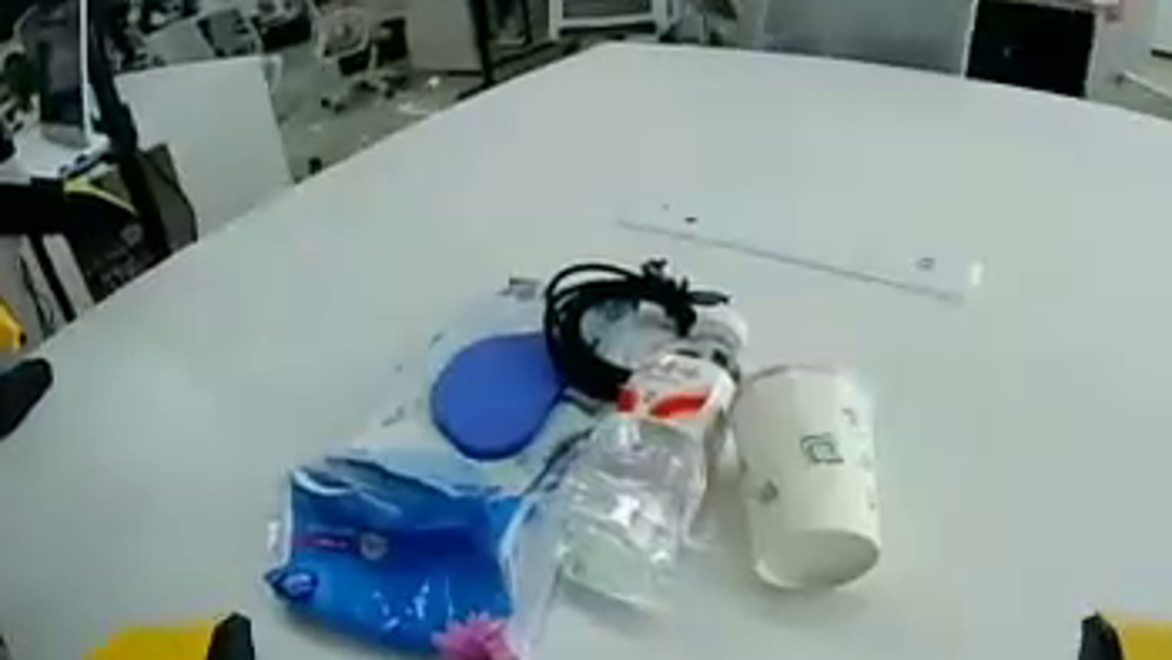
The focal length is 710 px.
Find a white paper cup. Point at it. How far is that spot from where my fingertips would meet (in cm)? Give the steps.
Where the fingertips would meet: pixel (706, 603), depth ≈ 12.8 cm
White paper cup: pixel (801, 423), depth ≈ 29.8 cm
Forward = object depth − fingertip depth = 29.8 − 12.8 = 17.0 cm
Right of the fingertips ≈ 5.5 cm
Down from the fingertips ≈ -0.8 cm
Distance = √(forward² + right² + down²) = √(17.0² + 5.5² + (-0.8)²) = 17.9 cm
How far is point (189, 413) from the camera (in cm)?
43.6
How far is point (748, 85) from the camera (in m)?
0.942
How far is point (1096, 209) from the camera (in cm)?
57.9
